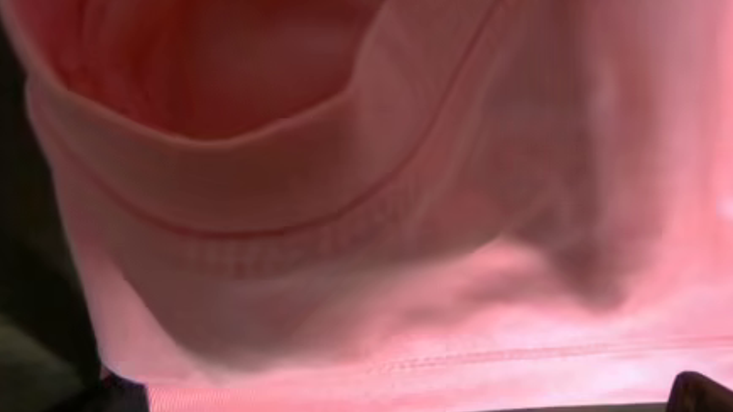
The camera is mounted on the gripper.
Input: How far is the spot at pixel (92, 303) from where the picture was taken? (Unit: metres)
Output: around 0.090 metres
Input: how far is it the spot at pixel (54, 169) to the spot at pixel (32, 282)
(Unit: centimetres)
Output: around 1.9 centimetres
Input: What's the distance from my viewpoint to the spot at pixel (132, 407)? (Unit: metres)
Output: around 0.093 metres
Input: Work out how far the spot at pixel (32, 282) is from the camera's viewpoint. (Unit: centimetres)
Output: around 8.7 centimetres
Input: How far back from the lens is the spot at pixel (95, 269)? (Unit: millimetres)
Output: around 88 millimetres
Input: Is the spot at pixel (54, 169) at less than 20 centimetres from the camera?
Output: yes
